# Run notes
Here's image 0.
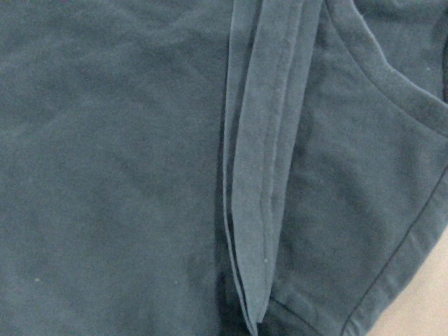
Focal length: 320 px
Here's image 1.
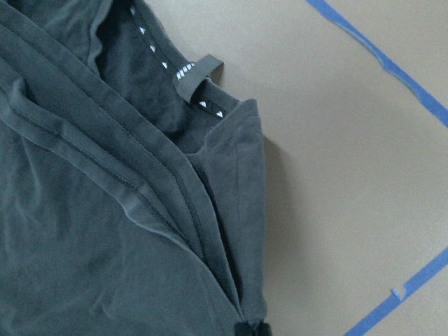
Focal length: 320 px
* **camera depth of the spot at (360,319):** 272 mm
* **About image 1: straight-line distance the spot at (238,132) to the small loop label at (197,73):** 75 mm
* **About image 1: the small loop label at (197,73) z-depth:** 282 mm
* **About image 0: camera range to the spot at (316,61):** 185 mm
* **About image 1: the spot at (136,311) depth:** 292 mm
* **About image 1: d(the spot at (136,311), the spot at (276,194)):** 165 mm
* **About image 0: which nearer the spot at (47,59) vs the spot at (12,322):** the spot at (12,322)
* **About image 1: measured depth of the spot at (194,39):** 300 mm
